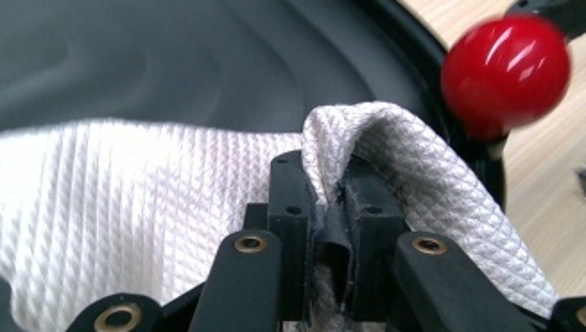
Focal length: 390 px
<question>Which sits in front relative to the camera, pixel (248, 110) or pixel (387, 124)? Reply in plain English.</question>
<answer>Depth-wise, of pixel (248, 110) and pixel (387, 124), the nearer is pixel (387, 124).</answer>
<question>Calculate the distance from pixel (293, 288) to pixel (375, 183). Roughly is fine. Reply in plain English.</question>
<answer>Measured point to point, pixel (293, 288) and pixel (375, 183) are 29 millimeters apart.</answer>
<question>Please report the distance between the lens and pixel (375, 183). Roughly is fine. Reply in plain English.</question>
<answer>From the viewpoint of this photo, pixel (375, 183) is 88 millimeters away.</answer>
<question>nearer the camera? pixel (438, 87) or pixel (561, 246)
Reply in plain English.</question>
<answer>Comparing how far pixel (438, 87) and pixel (561, 246) are from the camera, the nearer is pixel (438, 87).</answer>
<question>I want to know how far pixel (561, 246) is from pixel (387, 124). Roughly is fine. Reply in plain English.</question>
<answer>The direct distance between pixel (561, 246) and pixel (387, 124) works out to 185 millimeters.</answer>
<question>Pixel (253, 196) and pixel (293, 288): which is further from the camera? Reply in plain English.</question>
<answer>Of pixel (253, 196) and pixel (293, 288), the camera is farther from pixel (253, 196).</answer>
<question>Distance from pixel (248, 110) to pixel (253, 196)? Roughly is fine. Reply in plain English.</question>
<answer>The straight-line distance between pixel (253, 196) and pixel (248, 110) is 42 millimeters.</answer>
